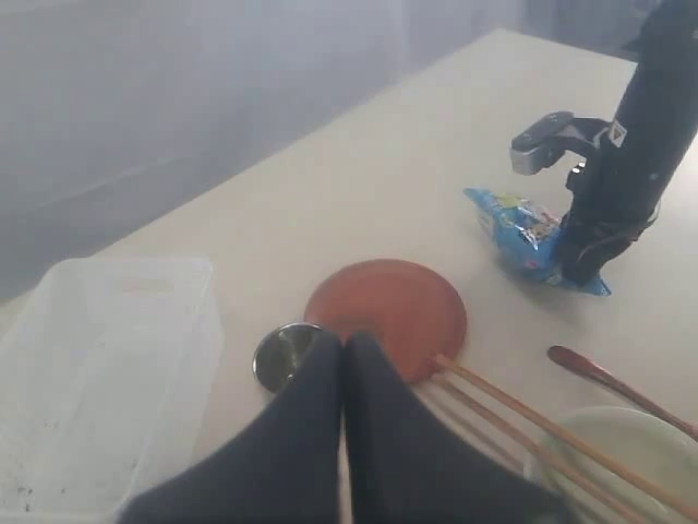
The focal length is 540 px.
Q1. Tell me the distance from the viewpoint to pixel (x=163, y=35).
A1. 81.2 centimeters.

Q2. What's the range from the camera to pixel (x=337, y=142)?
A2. 78.5 centimeters.

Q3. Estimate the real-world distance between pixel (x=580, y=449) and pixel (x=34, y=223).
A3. 78.3 centimeters.

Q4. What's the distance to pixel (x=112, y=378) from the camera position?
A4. 50.9 centimeters.

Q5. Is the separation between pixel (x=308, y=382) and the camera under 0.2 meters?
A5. Yes.

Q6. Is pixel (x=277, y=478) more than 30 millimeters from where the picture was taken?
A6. Yes.

